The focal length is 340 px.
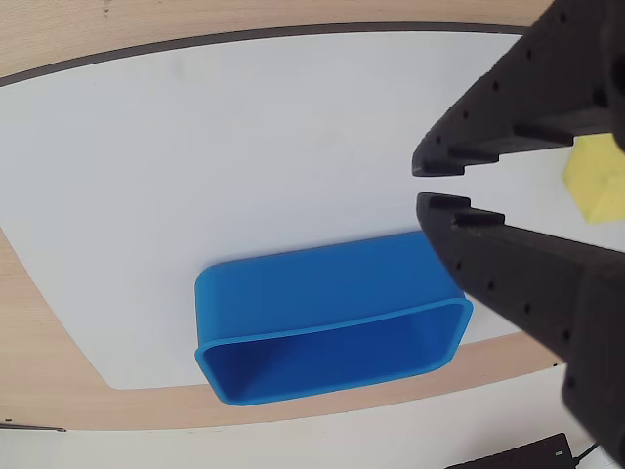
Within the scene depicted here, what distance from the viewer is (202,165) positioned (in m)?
0.23

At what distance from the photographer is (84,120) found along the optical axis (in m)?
0.21

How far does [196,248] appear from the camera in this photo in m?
0.28

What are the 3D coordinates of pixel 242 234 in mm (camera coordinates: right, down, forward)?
(-35, -19, 276)

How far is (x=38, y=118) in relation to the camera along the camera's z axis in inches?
8.05

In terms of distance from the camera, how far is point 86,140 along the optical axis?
0.22m

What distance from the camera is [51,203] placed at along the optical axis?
245 millimetres

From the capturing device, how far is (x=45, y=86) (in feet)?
0.63

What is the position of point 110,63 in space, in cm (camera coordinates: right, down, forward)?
(-9.6, -10.6, 18.8)

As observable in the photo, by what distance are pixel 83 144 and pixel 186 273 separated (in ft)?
0.41

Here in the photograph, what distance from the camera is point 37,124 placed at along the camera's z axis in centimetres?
20.7

